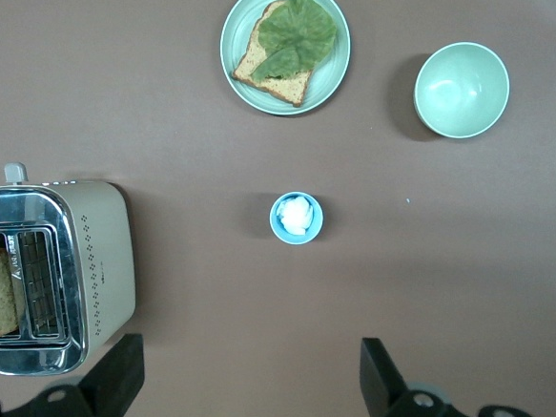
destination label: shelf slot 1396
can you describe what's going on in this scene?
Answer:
a grey-brown tabletop is seen from above with a toaster on the left, a plate holding bread topped with a leaf, an empty bowl and a small blue dish with something white in it. dark gripper fingers poke in along the bottom edge, and a slice of bread is sitting in the toaster.
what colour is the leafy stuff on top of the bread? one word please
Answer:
green
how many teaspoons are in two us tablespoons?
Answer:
there are 6 teaspoons in two us tablespoons.
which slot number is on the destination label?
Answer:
shelf slot 1396
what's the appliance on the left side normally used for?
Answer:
it's a toaster, used for browning slices of bread.
In this picture, how far from the camera is the spot at (x=297, y=218)? Answer in a sentence.
Answer:
Along the camera's viewing axis, the spot at (x=297, y=218) is 23.2 inches out.
